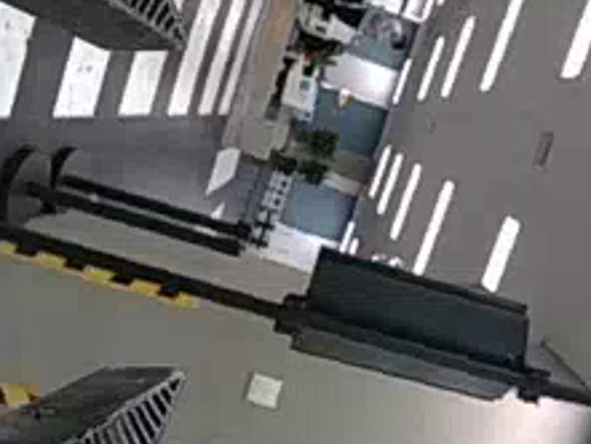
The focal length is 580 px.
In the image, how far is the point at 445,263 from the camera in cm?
566.4

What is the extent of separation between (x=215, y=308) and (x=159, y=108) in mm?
1884

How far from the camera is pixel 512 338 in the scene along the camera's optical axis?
1707mm

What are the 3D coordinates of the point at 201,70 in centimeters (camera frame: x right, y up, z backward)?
(-70.2, 117.0, -461.8)

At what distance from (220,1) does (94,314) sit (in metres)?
2.867

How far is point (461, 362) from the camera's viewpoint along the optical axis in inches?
64.85

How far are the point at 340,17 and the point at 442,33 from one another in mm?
1886

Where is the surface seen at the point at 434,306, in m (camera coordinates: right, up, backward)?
(0.424, -0.257, -1.727)

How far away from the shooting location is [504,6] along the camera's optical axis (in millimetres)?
6388

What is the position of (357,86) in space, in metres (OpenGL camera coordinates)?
(1.048, 2.281, -9.677)

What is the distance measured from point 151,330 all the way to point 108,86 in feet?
4.009

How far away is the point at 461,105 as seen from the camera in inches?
276.93

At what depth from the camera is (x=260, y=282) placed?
8.367 ft

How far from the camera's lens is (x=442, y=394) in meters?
2.424

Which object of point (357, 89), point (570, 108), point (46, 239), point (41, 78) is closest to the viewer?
point (46, 239)

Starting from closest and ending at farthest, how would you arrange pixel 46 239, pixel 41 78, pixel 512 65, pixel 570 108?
pixel 46 239 < pixel 41 78 < pixel 570 108 < pixel 512 65

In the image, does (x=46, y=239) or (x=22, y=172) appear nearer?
(x=46, y=239)

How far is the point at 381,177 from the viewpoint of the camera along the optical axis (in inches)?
395.75

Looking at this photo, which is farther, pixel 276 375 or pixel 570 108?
pixel 570 108

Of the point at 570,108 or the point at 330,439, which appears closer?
the point at 330,439

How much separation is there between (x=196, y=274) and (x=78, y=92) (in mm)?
939

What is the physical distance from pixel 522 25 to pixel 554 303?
3447 millimetres

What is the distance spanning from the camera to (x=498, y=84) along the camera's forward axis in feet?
18.527
